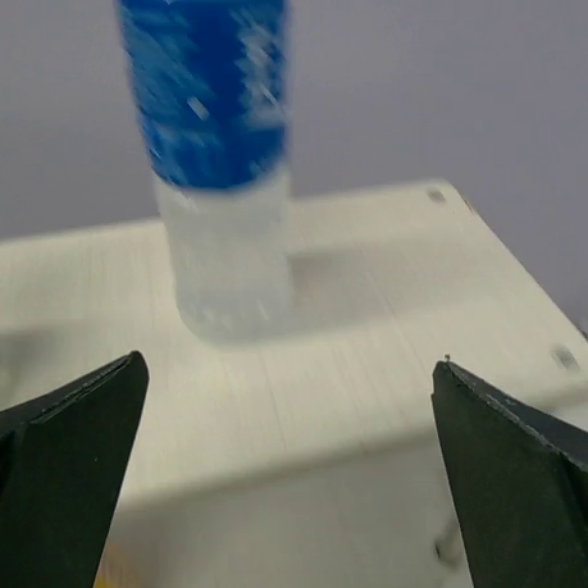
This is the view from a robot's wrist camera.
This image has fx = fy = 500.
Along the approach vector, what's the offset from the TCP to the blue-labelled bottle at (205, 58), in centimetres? I'd say 8.8 centimetres.
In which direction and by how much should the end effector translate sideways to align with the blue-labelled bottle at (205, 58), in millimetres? Best guess: 29 millimetres left.
